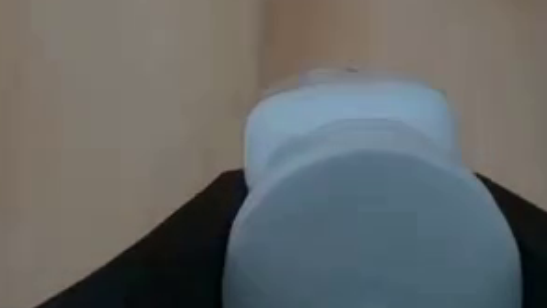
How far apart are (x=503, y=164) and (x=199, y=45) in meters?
0.127

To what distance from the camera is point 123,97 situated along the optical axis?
0.769 feet

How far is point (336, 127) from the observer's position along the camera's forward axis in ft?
0.268

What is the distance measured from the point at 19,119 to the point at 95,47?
0.040 m

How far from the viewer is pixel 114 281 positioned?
0.068 meters

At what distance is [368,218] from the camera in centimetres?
7.1

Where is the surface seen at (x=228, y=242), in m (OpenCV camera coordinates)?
(-0.006, 0.011, 0.079)

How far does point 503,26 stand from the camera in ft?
0.763

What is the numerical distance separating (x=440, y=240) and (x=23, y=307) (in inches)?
7.73

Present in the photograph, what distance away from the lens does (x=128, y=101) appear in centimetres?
23.4

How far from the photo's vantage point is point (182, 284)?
69 millimetres

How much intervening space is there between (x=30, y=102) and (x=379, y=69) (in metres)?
0.136

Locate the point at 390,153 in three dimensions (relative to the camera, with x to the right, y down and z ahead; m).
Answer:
(0.014, 0.000, 0.070)

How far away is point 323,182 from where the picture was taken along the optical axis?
71 millimetres

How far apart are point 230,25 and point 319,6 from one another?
0.119 ft

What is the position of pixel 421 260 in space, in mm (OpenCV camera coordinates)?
(18, 13, 72)

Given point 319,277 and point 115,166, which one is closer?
point 319,277

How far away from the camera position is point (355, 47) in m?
0.234

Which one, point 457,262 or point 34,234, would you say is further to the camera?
point 34,234

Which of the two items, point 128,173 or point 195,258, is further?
point 128,173
